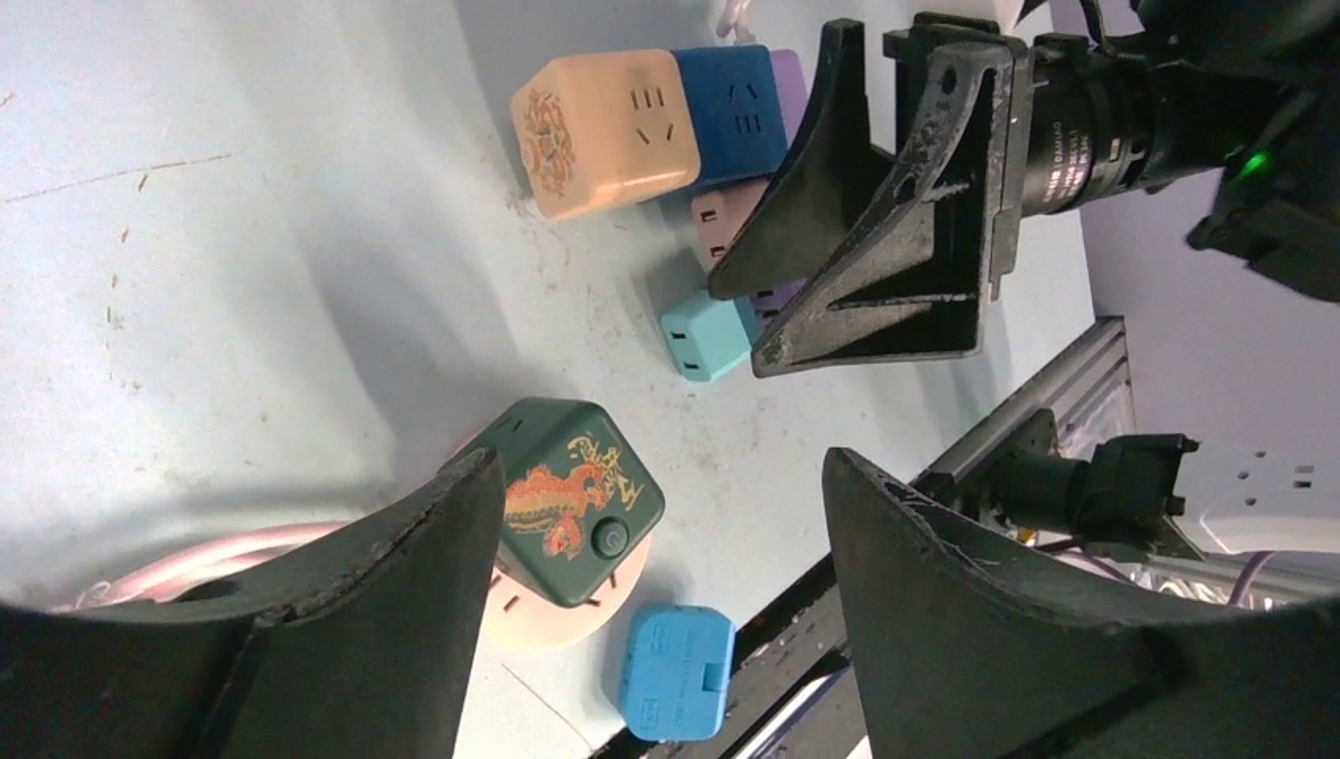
the plug at (602, 122) camera range (inches): 10.4
the plug at (602, 122) grasp width (inches): 2.9
